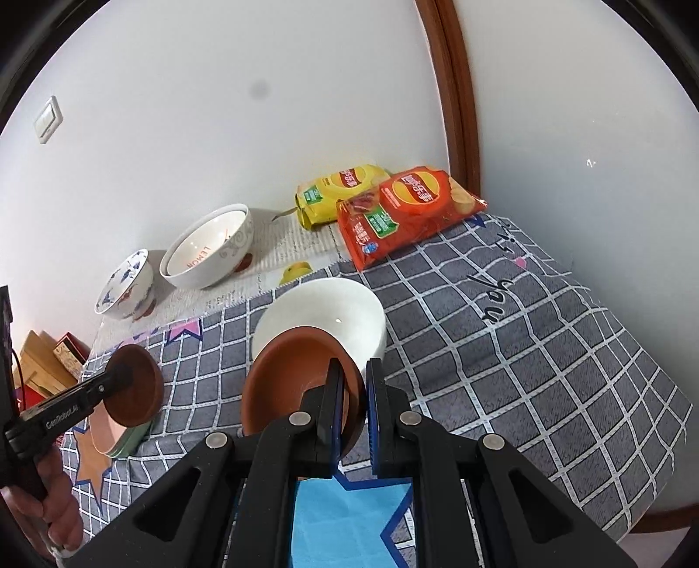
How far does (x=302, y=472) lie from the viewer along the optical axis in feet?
0.216

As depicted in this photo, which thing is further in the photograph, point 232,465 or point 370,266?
point 370,266

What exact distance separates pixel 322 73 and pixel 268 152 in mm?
188

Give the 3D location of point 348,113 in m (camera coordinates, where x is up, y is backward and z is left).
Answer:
(0.352, -0.427, 0.013)

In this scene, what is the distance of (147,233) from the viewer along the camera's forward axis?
1.498ft

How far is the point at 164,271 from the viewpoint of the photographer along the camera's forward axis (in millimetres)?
388

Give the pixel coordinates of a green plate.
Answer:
(133, 439)

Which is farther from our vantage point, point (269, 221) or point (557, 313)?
point (269, 221)

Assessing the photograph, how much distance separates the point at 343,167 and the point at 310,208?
0.519ft

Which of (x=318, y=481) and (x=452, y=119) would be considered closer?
(x=318, y=481)

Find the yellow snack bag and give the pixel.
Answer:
(337, 188)

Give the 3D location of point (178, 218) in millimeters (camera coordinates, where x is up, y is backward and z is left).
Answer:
(168, -466, 375)

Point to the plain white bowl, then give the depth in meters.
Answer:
(332, 315), 0.267 meters

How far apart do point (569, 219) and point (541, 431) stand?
333mm

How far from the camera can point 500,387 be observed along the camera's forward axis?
0.664 feet

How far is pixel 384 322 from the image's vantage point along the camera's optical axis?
0.215 meters

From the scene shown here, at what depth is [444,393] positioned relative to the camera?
0.708ft

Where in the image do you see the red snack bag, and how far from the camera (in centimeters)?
[406,210], 32.7 centimeters

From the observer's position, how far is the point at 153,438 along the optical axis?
233mm

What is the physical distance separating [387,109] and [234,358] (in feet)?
1.674

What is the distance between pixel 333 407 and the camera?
8.6 cm
